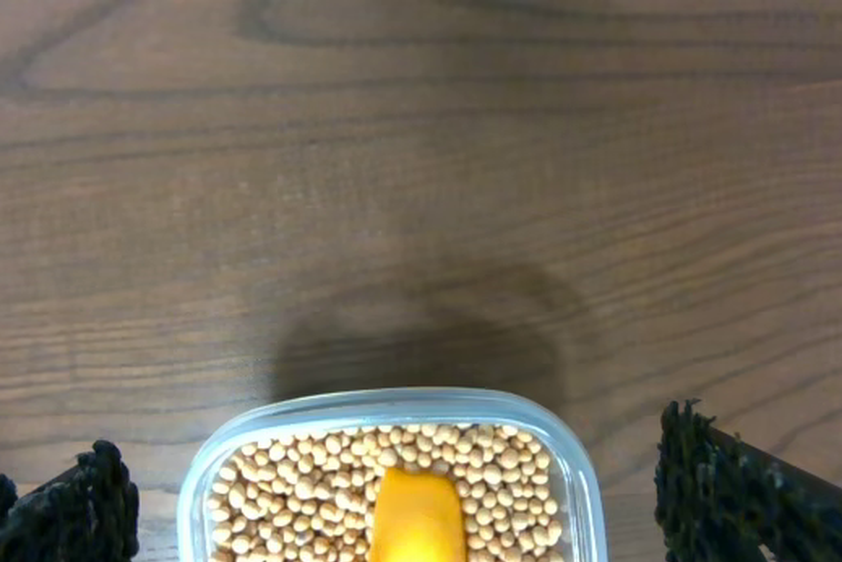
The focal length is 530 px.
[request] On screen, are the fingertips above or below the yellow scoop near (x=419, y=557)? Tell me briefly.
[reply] In the image, the fingertips are above the yellow scoop near (x=419, y=557).
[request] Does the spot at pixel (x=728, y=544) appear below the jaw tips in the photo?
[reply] Yes.
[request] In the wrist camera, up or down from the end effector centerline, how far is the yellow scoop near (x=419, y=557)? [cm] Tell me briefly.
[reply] 9.2 centimetres down relative to the gripper axis.
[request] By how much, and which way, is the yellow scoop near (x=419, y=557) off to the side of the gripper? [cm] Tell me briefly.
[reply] Close to 1.5 centimetres to the right.
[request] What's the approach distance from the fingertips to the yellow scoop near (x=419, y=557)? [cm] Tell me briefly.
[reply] 5.7 centimetres ahead.
